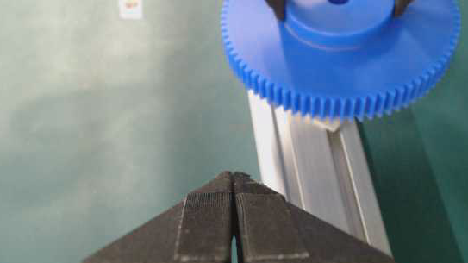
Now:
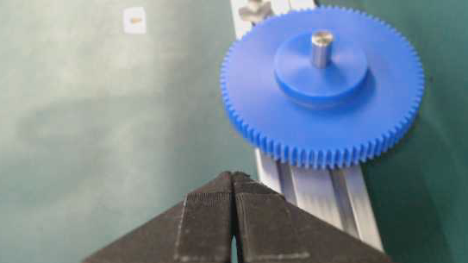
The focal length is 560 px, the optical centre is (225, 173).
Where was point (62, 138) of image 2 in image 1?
[57, 132]
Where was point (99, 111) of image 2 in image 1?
[95, 103]
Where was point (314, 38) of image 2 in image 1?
moved
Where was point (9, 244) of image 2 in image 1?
[5, 245]
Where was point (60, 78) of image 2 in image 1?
[54, 67]
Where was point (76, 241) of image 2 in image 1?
[74, 242]
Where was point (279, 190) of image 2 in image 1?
[283, 189]
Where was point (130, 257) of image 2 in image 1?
on the gripper
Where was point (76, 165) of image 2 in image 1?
[72, 162]
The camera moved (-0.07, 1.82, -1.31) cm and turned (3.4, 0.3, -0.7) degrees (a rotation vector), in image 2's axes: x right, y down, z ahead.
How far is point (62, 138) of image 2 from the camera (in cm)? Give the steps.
Match in image 1: (57, 132)
Lens distortion: small
Without the rotation = (57, 132) rotated by (-3.4, -0.3, 0.7) degrees = (55, 163)
Parallax in y = 163 - 138 = 25 px
Pixels from centre = 163 - 173 = -10 px
Depth = (focal length * move down - pixels from centre * move ahead) / parallax = (560 * 1.82 - (-10) * (-1.31)) / 25 = (1019.2 - 13.1) / 25 = 1006.1 / 25 = 40.2 cm
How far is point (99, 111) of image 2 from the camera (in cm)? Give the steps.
Match in image 1: (95, 103)
Lens distortion: small
Without the rotation = (95, 103) rotated by (-3.4, -0.3, 0.7) degrees = (93, 135)
Parallax in y = 135 - 111 = 24 px
Pixels from centre = 135 - 173 = -38 px
Depth = (focal length * move down - pixels from centre * move ahead) / parallax = (560 * 1.82 - (-38) * (-1.31)) / 24 = (1019.2 - 49.78) / 24 = 969.42 / 24 = 40.4 cm
